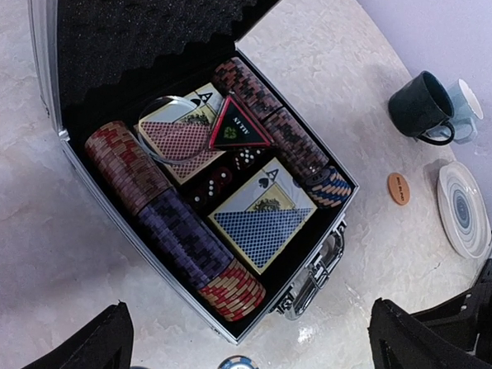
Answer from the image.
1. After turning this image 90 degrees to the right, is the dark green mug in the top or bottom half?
bottom
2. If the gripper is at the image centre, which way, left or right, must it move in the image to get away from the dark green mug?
left
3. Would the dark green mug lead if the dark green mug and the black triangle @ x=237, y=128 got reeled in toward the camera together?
no
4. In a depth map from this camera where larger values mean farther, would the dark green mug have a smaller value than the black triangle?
no
